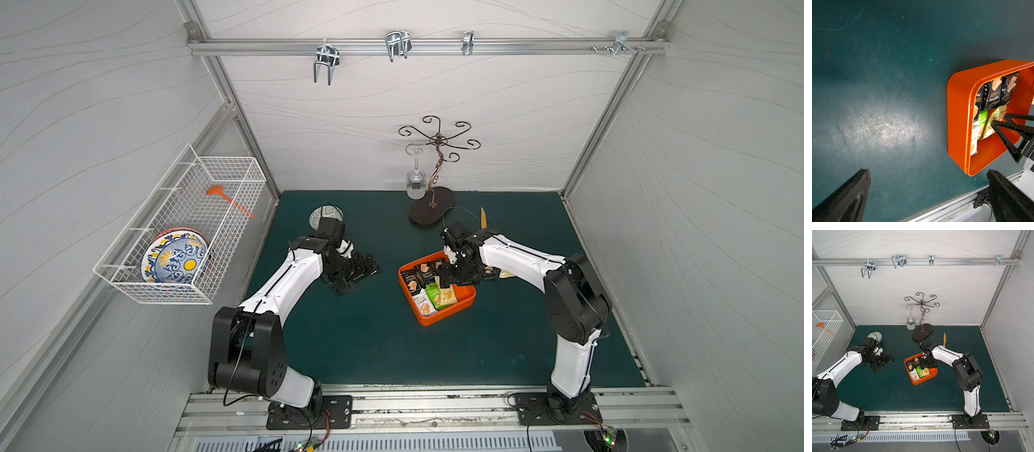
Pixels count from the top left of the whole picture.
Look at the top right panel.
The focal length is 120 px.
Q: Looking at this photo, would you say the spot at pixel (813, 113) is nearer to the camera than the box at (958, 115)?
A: Yes.
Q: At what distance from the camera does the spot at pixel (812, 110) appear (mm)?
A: 137 mm.
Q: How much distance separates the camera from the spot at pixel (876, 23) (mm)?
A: 134 mm.
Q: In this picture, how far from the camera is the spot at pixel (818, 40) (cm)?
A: 11.9 cm.
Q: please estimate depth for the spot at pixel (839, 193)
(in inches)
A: 2.9 in.
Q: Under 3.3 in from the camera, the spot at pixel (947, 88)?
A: No.
